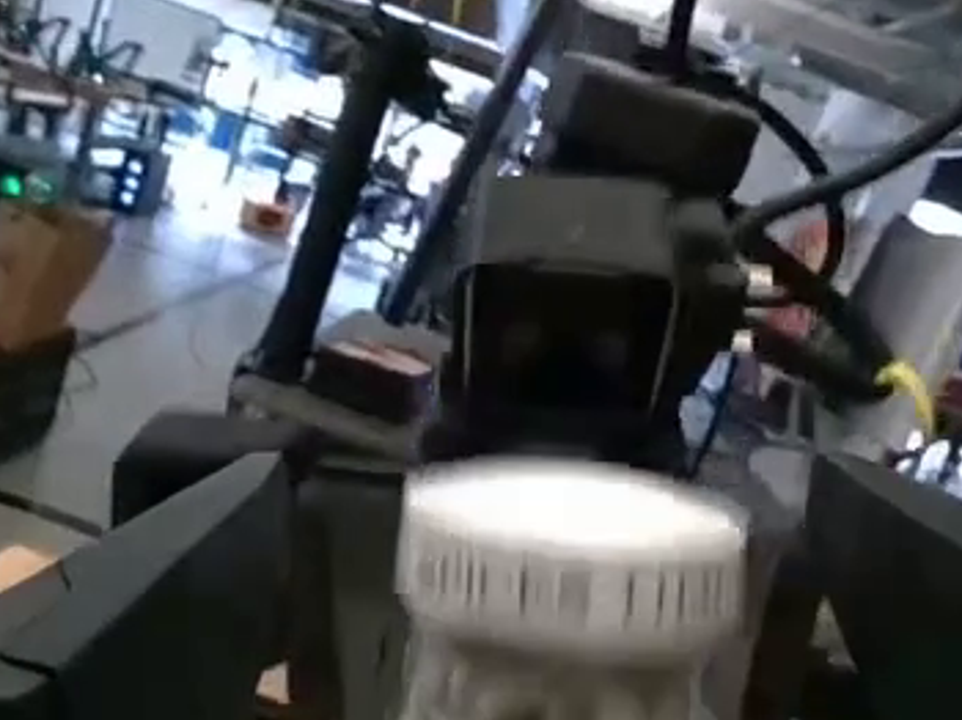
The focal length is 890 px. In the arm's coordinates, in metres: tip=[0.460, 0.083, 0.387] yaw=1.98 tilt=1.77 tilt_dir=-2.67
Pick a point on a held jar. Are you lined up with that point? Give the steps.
Held jar: pixel (567, 644)
Going straight down, the gripper lands at: (542, 505)
Gap right in the image: about 0.004 m
Gap up in the image: about -0.016 m
Image right, in the arm's axes = (cos(yaw), sin(yaw)) = (cos(1.98), sin(1.98)) = (-0.398, 0.917)
Image up, in the arm's axes = (-sin(yaw), cos(yaw)) = (-0.917, -0.398)
Move = gap right * image right + gap up * image up = 0.004 * (-0.398, 0.917) + (-0.016) * (-0.917, -0.398) = (0.013, 0.010) m
Goal = tip + move = (0.460, 0.083) + (0.013, 0.010) = (0.473, 0.093) m
Distance to move = sqrt(0.013^2 + 0.010^2) = 0.016 m
Lined up (within 0.02 m)? 0.016 < 0.02, so yes
